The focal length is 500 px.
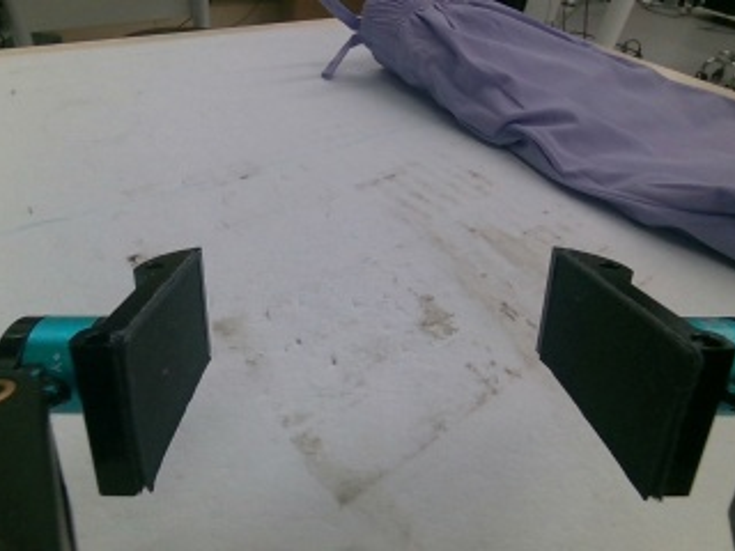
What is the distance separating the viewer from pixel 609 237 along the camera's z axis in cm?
24.8

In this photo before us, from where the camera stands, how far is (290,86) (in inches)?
13.33

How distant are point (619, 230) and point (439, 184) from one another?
90 mm

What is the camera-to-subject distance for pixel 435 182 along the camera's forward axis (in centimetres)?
26.5

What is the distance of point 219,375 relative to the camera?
15.4 cm

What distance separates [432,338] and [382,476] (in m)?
0.057

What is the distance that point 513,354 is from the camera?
0.591ft

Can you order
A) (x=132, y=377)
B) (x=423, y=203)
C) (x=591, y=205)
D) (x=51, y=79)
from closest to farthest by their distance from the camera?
1. (x=132, y=377)
2. (x=423, y=203)
3. (x=591, y=205)
4. (x=51, y=79)

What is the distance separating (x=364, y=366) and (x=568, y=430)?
0.066m

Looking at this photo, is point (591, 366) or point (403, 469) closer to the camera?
point (591, 366)

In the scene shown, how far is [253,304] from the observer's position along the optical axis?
17.9 cm

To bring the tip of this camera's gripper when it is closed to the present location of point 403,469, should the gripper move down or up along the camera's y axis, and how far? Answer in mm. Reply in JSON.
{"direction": "down", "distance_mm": 47}

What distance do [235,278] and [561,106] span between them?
9.42 inches

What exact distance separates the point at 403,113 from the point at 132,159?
17.2 centimetres

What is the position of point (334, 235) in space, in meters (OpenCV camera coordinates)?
(-0.015, -0.018, 0.217)

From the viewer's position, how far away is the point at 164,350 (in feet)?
0.264

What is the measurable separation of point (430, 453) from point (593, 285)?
0.250ft

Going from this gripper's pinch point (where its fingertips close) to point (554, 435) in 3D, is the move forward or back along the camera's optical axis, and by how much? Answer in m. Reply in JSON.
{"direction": "forward", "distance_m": 0.044}

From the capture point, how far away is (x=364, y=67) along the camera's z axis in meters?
0.386

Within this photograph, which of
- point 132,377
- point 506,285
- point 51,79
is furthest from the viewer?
point 51,79

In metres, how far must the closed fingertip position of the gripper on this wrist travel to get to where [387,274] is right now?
0.089

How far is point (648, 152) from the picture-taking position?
324mm

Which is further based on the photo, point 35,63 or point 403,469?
point 35,63

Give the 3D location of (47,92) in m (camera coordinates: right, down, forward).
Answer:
(-0.193, -0.110, 0.284)

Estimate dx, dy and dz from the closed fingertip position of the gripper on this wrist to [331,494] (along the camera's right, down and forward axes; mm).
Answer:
(-11, 51, 18)

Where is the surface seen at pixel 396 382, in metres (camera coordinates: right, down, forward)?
(0.009, 0.035, 0.163)

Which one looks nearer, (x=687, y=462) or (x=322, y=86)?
(x=687, y=462)
